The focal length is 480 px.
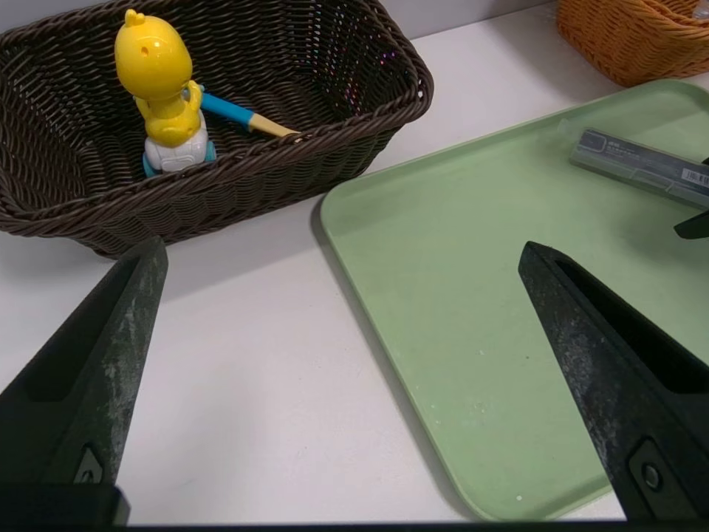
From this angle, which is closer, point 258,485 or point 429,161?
point 258,485

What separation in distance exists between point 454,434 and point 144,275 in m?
0.249

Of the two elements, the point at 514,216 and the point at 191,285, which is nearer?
the point at 191,285

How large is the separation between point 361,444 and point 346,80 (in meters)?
0.295

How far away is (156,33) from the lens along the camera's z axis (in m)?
0.302

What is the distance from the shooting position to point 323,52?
43.1 centimetres

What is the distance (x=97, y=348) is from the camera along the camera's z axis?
0.255 ft

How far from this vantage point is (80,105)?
38.8cm

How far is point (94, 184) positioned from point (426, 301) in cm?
28.7

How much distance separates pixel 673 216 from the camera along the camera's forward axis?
39.8 cm

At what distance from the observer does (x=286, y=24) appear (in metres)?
0.425

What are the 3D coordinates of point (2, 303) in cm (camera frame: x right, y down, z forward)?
(-26.8, 2.8, 33.6)

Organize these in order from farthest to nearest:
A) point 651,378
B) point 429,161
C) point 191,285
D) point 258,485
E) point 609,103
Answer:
1. point 609,103
2. point 429,161
3. point 191,285
4. point 258,485
5. point 651,378

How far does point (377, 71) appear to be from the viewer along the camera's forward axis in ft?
1.219

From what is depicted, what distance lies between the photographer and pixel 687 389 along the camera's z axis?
3.21 inches

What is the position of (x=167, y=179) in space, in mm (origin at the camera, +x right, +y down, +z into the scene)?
(-113, -52, 278)

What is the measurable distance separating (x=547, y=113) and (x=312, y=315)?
30.0 centimetres
